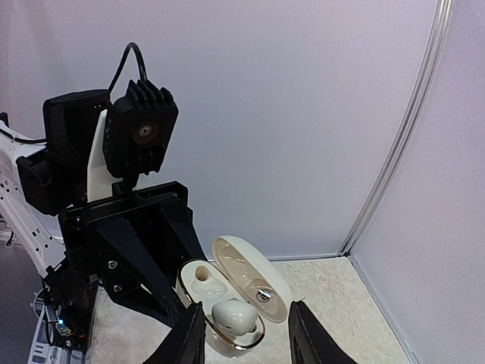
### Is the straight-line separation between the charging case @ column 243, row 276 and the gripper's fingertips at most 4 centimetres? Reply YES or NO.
YES

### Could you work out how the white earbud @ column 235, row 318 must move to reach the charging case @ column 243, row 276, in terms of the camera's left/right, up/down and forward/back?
right 0.3 centimetres, up 1.0 centimetres and forward 2.3 centimetres

